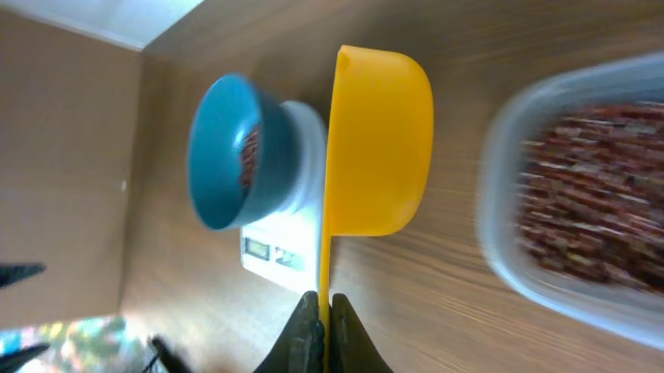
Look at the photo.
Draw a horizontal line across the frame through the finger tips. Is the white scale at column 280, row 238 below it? no
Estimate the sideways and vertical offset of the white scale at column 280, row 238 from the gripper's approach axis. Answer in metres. left: 0.061 m, down: 0.158 m
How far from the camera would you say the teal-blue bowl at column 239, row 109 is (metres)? approx. 0.413 m
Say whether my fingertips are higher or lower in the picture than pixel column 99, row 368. higher
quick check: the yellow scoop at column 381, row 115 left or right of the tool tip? right
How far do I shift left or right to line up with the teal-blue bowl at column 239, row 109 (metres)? left: 0.113 m
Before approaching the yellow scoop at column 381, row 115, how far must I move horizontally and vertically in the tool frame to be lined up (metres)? right: 0.015 m, up: 0.048 m
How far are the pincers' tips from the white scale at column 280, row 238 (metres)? approx. 0.323 m
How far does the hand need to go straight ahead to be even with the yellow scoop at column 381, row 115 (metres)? approx. 0.028 m
